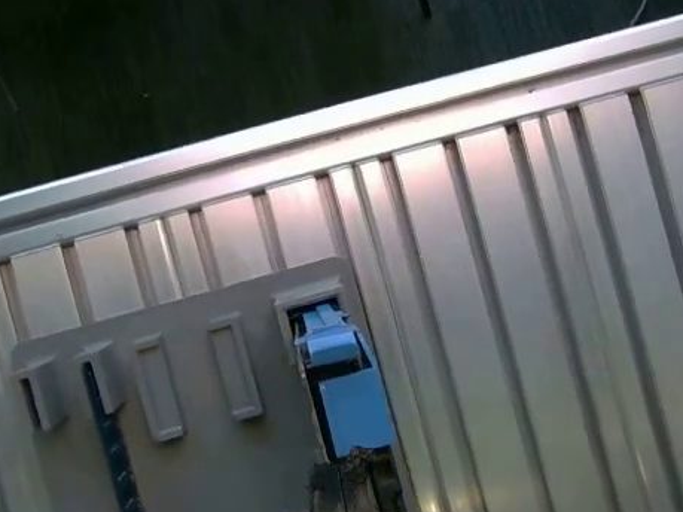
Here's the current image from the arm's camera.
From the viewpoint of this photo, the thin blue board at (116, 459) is 32.2 cm away.
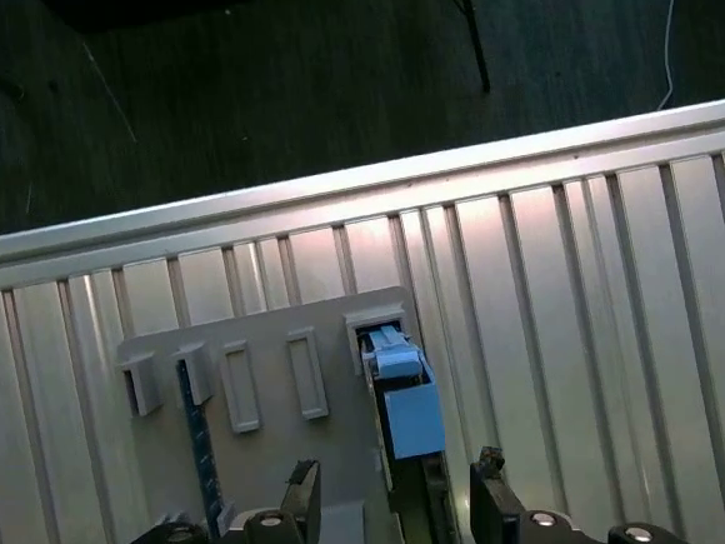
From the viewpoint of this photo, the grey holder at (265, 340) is 33.8 cm away.
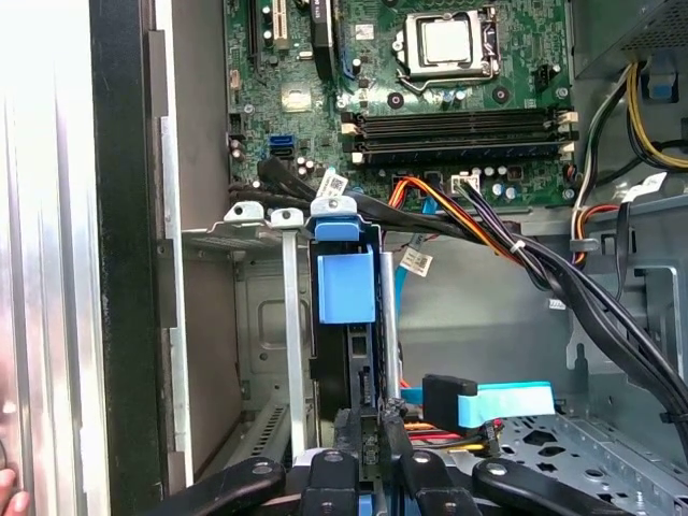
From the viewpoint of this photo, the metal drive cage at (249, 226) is 17.7 cm away.
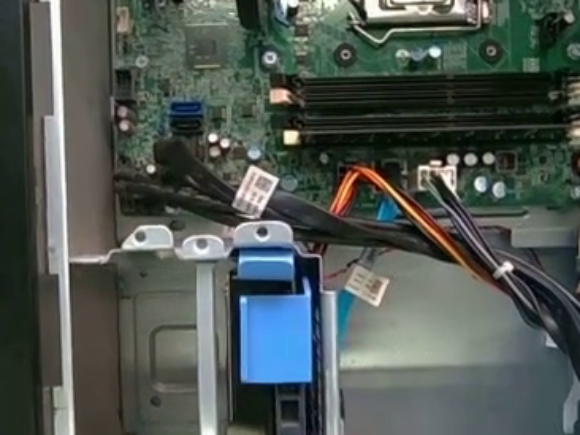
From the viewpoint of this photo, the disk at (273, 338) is 18.5 cm away.
